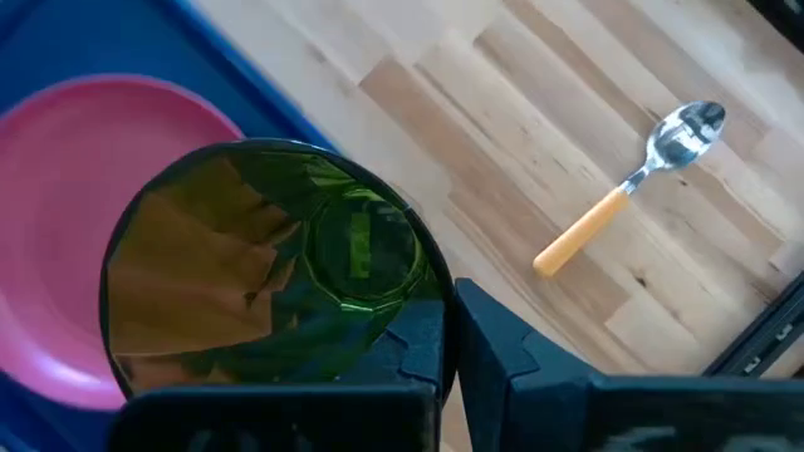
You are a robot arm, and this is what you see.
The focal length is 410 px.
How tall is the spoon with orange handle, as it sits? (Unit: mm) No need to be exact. around 17 millimetres
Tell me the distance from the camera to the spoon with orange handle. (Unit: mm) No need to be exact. around 323 millimetres
